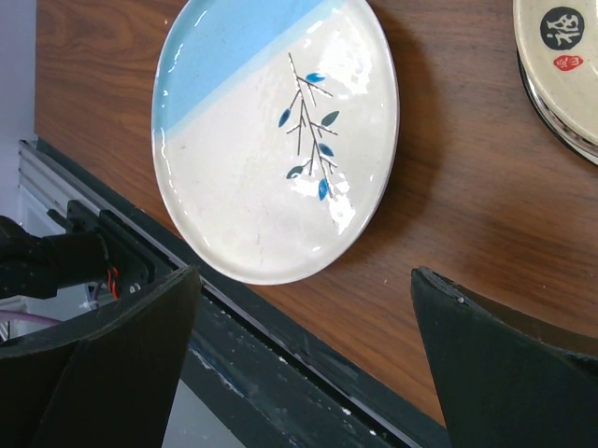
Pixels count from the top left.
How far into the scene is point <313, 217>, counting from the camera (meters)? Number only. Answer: 0.228
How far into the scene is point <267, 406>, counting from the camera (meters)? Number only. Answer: 0.324
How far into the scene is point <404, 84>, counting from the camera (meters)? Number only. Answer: 0.221
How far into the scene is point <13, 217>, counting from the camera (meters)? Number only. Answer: 0.627
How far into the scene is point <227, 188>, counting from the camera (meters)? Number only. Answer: 0.267
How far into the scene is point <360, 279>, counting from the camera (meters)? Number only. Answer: 0.257
